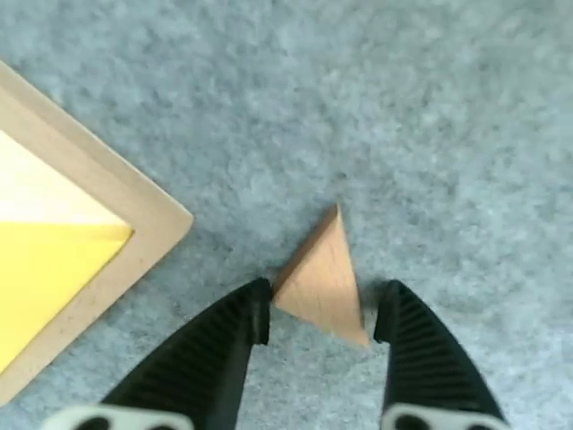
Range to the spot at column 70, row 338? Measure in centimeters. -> 12.8cm, roughly.
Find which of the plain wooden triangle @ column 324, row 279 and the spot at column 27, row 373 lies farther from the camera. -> The spot at column 27, row 373, I'd say.
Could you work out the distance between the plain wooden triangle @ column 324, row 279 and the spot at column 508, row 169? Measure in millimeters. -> 53mm or so.
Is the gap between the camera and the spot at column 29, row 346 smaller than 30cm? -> Yes.
